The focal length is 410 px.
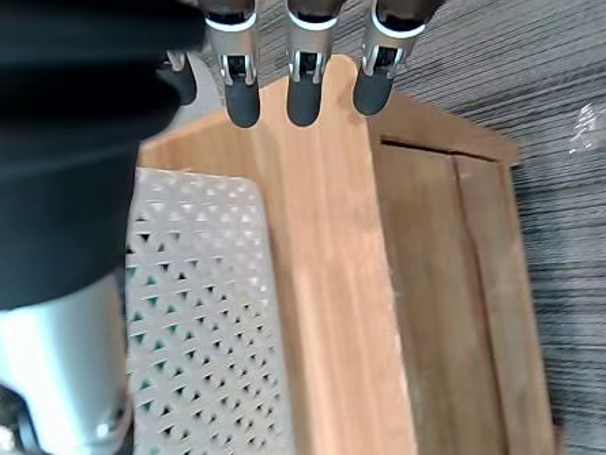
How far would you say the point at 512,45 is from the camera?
0.595 meters

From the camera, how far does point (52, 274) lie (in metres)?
0.060

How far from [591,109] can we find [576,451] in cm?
48.1

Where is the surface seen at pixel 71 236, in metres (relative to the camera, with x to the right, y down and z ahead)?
(-0.033, 0.001, 0.058)

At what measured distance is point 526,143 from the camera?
0.598m

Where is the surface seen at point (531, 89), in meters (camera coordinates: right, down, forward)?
(0.321, -0.195, 0.587)

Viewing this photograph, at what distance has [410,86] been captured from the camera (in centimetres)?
67.9

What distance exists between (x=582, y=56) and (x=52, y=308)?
680 mm

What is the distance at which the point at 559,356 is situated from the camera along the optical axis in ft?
1.985

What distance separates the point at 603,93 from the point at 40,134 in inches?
26.43

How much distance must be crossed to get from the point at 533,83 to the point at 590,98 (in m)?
0.073

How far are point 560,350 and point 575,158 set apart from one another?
27.2cm

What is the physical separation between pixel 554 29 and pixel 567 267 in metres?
0.327

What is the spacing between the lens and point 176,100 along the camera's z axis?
0.062 m

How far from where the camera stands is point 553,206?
1.930ft

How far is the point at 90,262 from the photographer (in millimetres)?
65

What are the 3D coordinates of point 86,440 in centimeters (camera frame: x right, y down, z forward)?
(-4.2, 4.1, 7.9)

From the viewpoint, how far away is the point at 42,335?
0.215 feet
